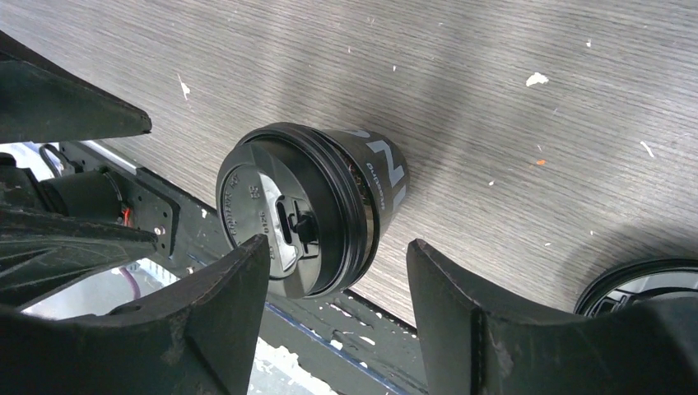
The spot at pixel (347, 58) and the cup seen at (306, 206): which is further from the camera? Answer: spot at pixel (347, 58)
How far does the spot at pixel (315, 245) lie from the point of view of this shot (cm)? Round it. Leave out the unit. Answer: 15
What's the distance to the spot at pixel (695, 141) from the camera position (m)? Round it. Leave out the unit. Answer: 0.17
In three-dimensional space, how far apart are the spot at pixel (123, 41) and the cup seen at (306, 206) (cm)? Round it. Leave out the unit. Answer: 32
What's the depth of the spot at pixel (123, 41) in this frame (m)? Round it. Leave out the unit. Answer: 0.34
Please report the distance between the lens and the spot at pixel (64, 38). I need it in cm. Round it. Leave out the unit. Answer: 38
